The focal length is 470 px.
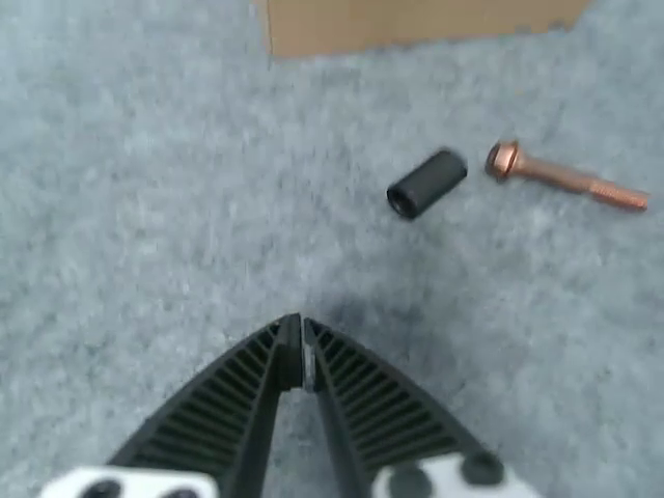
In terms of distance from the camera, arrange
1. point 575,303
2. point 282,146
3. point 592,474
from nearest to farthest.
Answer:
point 592,474 < point 575,303 < point 282,146

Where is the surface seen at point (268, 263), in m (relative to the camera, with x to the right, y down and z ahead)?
(-0.026, 0.006, 0.195)

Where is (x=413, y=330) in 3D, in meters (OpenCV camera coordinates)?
(0.033, 0.032, 0.185)

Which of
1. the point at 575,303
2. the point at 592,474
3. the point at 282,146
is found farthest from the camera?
the point at 282,146

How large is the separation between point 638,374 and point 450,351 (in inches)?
2.90

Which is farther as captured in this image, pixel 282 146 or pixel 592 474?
pixel 282 146

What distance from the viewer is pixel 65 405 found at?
0.165 meters

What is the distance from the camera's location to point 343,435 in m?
0.086

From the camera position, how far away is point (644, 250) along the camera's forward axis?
20.9 cm

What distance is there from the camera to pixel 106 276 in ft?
0.617

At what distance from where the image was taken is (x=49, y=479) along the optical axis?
0.504 ft

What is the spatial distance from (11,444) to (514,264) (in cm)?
20.1

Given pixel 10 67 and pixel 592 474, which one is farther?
pixel 10 67

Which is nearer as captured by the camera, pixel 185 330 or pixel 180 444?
pixel 180 444

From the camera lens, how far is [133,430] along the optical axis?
0.162 m

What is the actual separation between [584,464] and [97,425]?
0.171 meters

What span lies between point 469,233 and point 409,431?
0.452 feet

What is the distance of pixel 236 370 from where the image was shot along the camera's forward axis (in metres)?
0.107

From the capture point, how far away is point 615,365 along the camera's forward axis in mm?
183

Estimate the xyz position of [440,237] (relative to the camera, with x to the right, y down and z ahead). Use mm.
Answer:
(48, -5, 206)

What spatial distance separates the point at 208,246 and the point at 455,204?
112 millimetres

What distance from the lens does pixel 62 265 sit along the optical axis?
189 millimetres

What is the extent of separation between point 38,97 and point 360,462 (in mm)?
238
